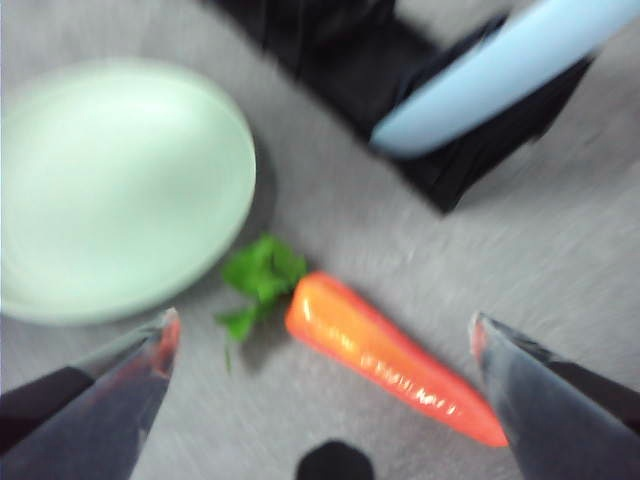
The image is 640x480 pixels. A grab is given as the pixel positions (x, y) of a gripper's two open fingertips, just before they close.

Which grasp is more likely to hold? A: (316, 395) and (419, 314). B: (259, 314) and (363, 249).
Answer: A

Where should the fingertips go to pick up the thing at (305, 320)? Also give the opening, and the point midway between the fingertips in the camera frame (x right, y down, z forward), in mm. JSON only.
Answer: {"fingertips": [[373, 408], [414, 325]], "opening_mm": 54, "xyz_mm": [38, 73, 259]}

